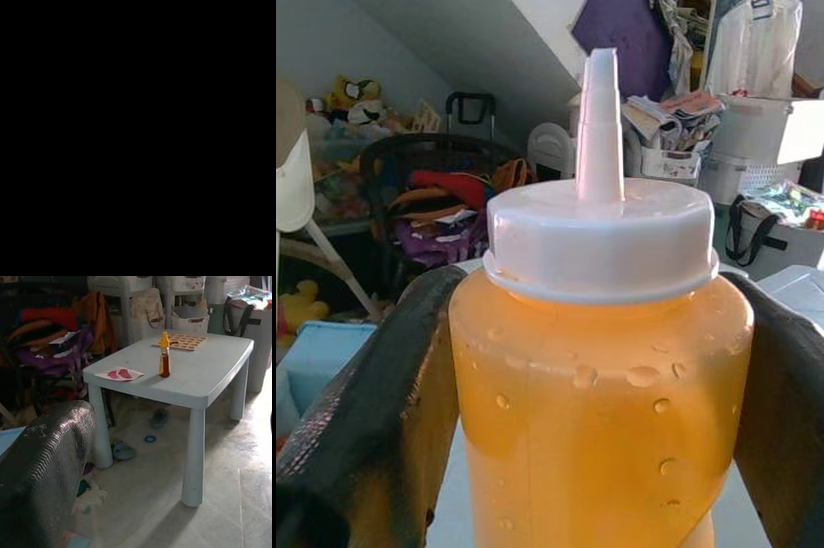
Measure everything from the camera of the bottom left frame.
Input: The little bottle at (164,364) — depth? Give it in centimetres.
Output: Somewhere near 99.9 cm.
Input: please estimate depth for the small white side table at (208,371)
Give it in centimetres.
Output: It's roughly 104.4 cm from the lens.
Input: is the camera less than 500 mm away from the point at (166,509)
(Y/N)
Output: N.
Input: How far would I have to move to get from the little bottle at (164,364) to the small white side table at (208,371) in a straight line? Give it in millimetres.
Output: Close to 172 mm.
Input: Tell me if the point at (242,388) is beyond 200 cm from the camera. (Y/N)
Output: N.
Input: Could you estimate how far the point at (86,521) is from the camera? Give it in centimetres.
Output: That's 106.8 cm.
